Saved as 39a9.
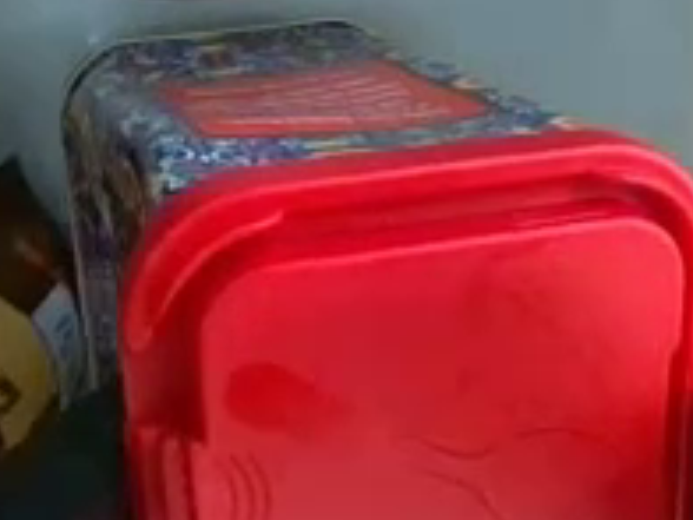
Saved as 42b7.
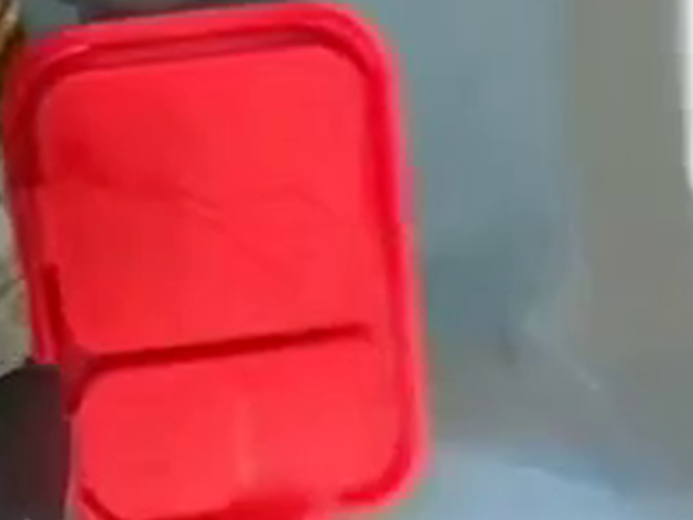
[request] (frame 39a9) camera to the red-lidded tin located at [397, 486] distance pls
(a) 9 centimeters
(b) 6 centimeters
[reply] (a) 9 centimeters
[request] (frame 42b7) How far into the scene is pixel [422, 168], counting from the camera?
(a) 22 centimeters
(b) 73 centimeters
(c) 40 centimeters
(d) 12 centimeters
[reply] (a) 22 centimeters
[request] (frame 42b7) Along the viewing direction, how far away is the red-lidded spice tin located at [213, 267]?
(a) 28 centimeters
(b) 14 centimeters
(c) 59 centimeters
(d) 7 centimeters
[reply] (b) 14 centimeters
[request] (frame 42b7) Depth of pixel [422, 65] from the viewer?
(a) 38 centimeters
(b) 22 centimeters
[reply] (b) 22 centimeters
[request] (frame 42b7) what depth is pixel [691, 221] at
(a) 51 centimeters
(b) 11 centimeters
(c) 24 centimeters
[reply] (c) 24 centimeters
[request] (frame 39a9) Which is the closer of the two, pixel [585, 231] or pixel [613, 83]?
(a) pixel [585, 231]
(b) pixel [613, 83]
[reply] (a) pixel [585, 231]
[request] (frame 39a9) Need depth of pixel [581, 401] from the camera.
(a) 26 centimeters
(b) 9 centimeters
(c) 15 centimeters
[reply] (b) 9 centimeters
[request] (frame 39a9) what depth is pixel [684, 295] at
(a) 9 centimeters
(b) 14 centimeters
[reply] (a) 9 centimeters
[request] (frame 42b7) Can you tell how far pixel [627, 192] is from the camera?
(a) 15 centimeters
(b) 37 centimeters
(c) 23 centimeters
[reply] (c) 23 centimeters
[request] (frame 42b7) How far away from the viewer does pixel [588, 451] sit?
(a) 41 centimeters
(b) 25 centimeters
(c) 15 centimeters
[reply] (b) 25 centimeters
